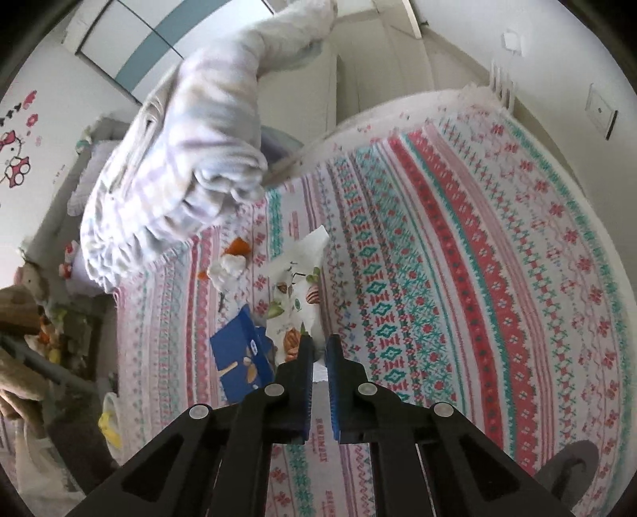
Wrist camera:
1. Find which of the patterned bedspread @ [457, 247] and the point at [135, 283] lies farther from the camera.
the point at [135, 283]
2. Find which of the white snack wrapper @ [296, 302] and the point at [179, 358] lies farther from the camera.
the point at [179, 358]
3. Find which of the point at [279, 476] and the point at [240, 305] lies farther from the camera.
the point at [240, 305]
